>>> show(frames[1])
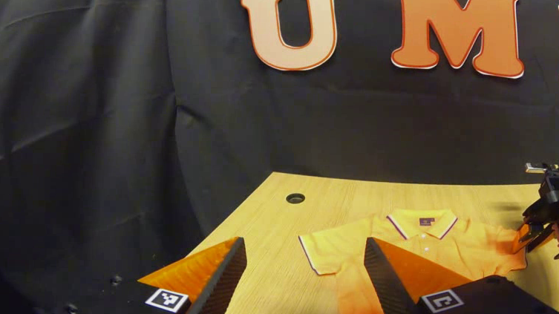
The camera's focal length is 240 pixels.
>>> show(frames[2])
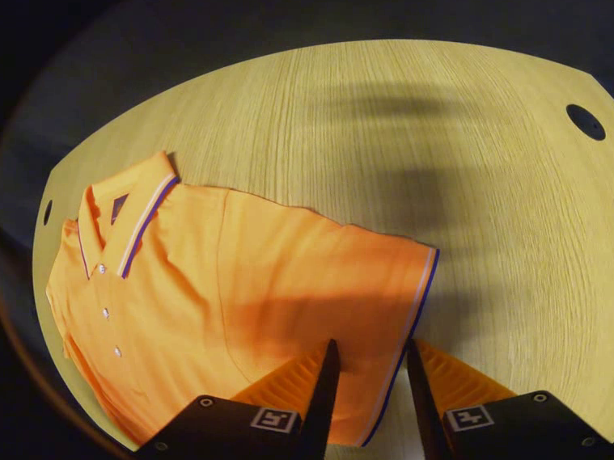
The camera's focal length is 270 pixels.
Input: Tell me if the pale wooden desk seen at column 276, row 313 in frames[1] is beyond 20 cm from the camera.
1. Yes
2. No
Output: 1
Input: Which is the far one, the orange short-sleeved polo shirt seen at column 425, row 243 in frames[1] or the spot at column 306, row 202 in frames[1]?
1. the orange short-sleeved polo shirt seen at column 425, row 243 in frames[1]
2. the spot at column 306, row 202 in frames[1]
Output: 2
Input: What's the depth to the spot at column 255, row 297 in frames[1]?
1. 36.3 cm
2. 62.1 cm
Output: 1
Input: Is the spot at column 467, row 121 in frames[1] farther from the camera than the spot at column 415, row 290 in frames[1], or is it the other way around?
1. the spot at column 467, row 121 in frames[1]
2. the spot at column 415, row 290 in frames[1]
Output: 1
